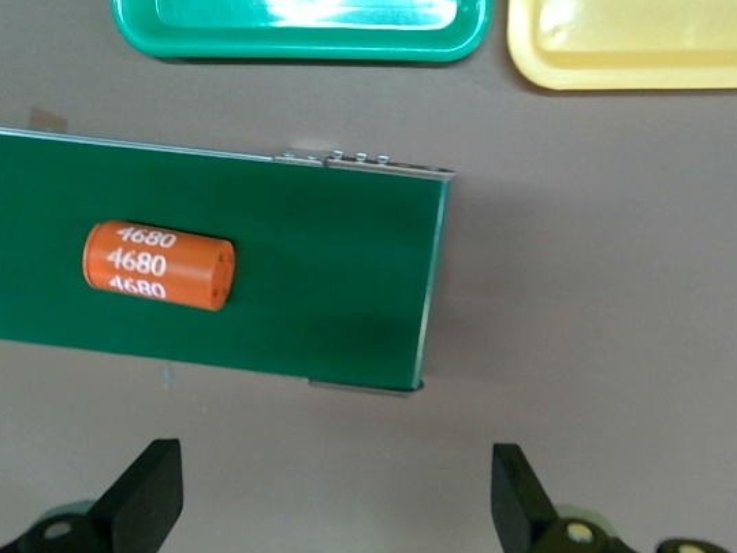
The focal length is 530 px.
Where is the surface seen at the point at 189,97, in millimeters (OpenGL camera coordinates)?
(-133, 133, -390)

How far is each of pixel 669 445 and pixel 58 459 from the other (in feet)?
1.84

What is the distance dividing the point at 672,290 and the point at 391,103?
0.26 metres

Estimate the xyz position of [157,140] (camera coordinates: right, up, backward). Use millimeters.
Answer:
(-160, 104, -402)

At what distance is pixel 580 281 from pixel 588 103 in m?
0.14

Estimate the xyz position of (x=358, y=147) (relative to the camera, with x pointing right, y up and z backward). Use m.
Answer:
(-0.007, 0.096, -0.393)

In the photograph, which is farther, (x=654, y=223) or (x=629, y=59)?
(x=654, y=223)

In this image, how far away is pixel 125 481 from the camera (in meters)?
0.13

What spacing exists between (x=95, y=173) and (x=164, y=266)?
0.271 ft

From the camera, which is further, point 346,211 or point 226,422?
point 226,422

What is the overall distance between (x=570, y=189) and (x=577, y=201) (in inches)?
0.43

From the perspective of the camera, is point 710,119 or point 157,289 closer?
point 157,289

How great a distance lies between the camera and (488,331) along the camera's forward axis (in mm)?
433

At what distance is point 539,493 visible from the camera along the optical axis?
0.397 ft

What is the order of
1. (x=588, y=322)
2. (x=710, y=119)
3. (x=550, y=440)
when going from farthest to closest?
1. (x=550, y=440)
2. (x=588, y=322)
3. (x=710, y=119)

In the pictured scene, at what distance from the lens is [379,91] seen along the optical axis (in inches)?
14.90

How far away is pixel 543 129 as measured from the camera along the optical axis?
1.242 ft

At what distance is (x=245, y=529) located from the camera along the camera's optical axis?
519mm

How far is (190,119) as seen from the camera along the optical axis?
0.40 metres

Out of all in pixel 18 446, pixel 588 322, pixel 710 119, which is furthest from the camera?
pixel 18 446

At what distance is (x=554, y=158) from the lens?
384 mm

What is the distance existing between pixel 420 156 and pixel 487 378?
0.636 ft

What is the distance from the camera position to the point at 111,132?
403 millimetres
